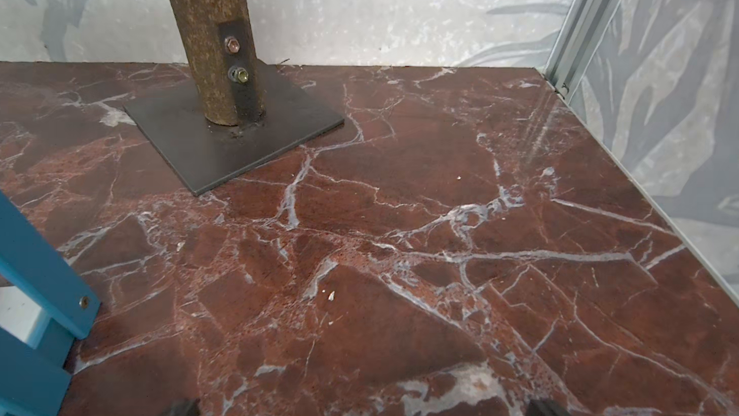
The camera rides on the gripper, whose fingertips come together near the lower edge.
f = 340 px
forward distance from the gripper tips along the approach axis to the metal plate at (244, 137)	22.1cm
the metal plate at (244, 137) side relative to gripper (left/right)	left
